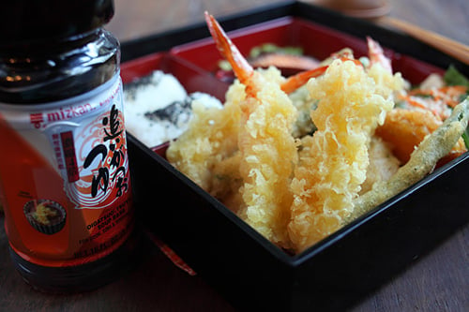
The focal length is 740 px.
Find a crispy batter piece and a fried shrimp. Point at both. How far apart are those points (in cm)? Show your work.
Crispy batter piece: at (335, 152), depth ≈ 39.2 cm
Fried shrimp: at (262, 143), depth ≈ 41.3 cm
Offset in the image plane ≈ 3.8 cm
Depth offset = 41.3 - 39.2 = 2.1 cm
Straight-line distance = sqrt(offset in the image plane^2 + depth offset^2) = sqrt(3.8^2 + 2.1^2) = 4.3 cm
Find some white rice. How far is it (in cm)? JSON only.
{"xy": [159, 108], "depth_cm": 55.4}
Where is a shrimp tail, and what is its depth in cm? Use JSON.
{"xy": [309, 75], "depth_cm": 46.3}
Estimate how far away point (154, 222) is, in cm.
45.8
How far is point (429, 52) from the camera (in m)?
0.613
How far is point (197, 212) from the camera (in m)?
0.402
